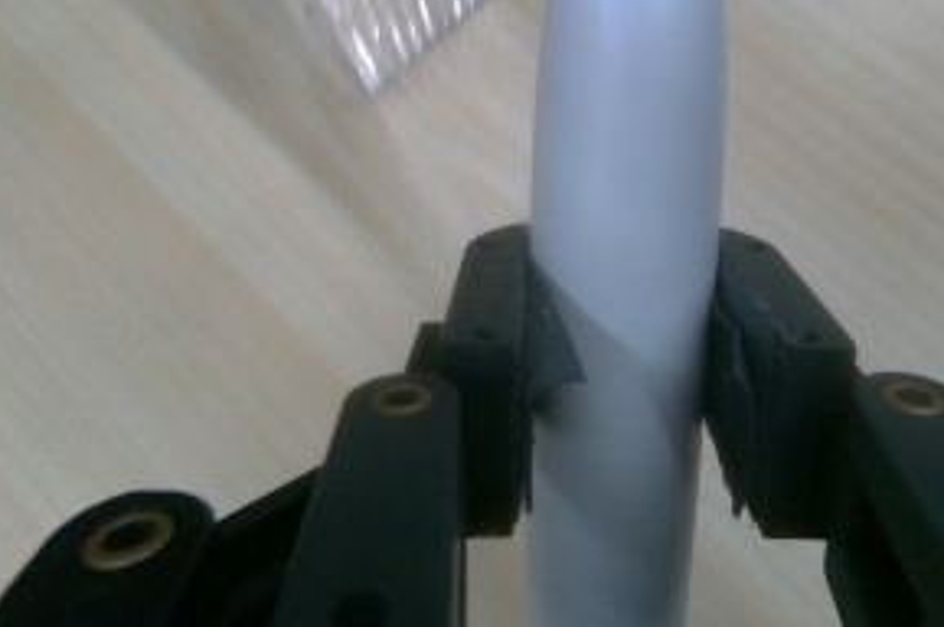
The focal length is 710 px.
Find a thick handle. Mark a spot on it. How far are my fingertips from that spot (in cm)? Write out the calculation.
Where the fingertips would meet: at (603, 276), depth ≈ 11.2 cm
Thick handle: at (625, 236), depth ≈ 8.5 cm
Ahead = object depth - fingertip depth = 8.5 - 11.2 = -2.7 cm
Right of the fingertips ≈ 0.0 cm
Down from the fingertips ≈ -0.6 cm
Distance = √(ahead² + right² + down²) = √((-2.7)² + 0.0² + (-0.6)²) = 2.8 cm
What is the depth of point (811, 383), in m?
0.07
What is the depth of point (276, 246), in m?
0.21
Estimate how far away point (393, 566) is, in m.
0.05
